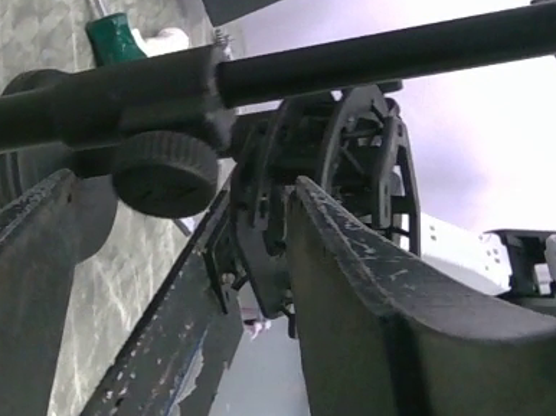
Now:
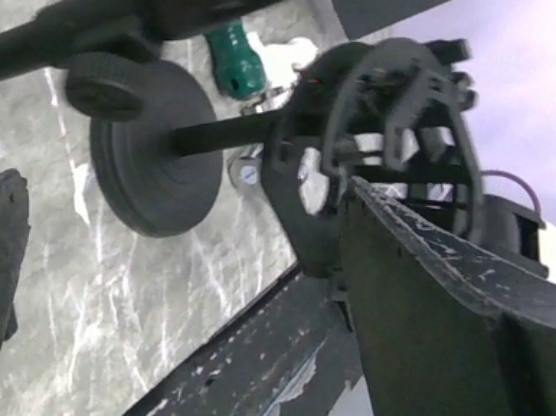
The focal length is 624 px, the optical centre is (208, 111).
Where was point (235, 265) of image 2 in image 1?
[130, 276]
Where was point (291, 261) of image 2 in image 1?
[175, 257]
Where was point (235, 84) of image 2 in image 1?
hidden
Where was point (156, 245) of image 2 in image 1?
hidden
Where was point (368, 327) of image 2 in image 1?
on the gripper
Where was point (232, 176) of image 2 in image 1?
hidden
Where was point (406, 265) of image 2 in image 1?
on the gripper
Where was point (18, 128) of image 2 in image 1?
out of view
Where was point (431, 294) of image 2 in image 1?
on the gripper
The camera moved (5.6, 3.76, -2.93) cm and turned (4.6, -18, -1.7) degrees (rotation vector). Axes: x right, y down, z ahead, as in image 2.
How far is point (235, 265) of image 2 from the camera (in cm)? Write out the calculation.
In image 1: (130, 276)
Lens distortion: small
Corrected for the turn = (130, 276) rotated by (-4.6, 18, 1.7) degrees = (323, 334)
Shift in x = 323 - 235 = 88 px
Pixels from centre = 323 - 208 = 115 px
Depth = (focal length · move right - pixels from centre · move ahead) / shift = (624 · 5.6 - 115 · (-2.93)) / 88 = (3494.4 - (-336.95)) / 88 = 3831.35 / 88 = 43.5 cm
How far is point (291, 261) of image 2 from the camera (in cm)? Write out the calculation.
In image 1: (175, 257)
Lens distortion: small
Corrected for the turn = (175, 257) rotated by (-4.6, 18, 1.7) degrees = (371, 319)
Shift in x = 371 - 291 = 80 px
Pixels from centre = 371 - 208 = 163 px
Depth = (focal length · move right - pixels from centre · move ahead) / shift = (624 · 5.6 - 163 · (-2.93)) / 80 = (3494.4 - (-477.59)) / 80 = 3971.99 / 80 = 49.6 cm
